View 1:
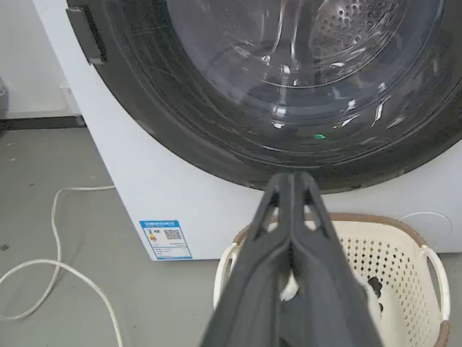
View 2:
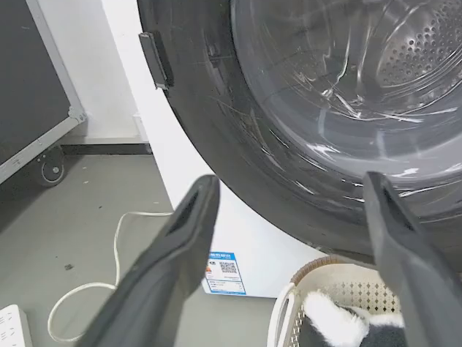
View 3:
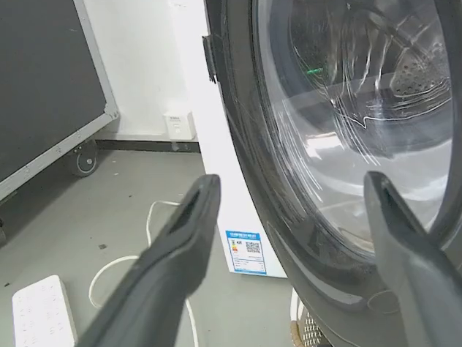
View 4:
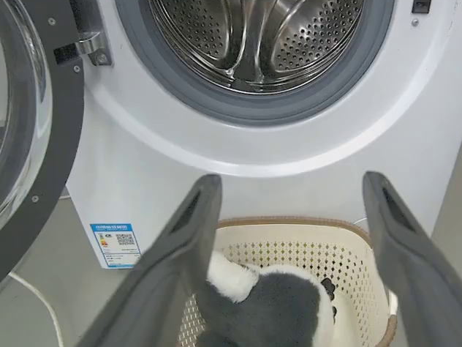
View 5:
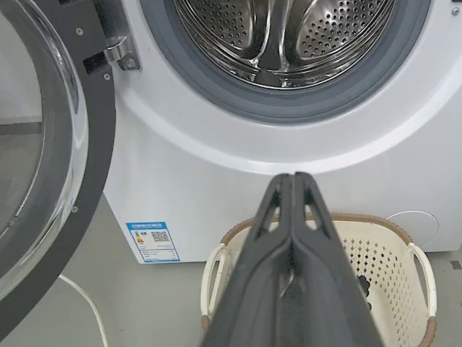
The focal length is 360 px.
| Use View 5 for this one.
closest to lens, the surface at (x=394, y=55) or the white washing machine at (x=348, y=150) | the surface at (x=394, y=55) |
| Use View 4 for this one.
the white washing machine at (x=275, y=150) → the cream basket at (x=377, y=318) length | 27.9 centimeters |
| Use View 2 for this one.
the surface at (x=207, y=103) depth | 40.5 centimeters |
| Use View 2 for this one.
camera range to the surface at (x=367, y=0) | 34.6 centimeters |
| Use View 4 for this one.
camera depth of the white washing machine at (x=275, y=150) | 53.8 centimeters |
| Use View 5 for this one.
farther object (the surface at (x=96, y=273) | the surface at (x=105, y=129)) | the surface at (x=96, y=273) |
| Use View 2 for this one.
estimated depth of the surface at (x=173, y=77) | 39.8 centimeters |
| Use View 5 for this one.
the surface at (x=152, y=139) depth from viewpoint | 52.6 centimeters |
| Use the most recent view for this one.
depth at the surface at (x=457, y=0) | 36.0 centimeters |
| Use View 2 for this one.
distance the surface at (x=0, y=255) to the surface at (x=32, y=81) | 46.6 centimeters |
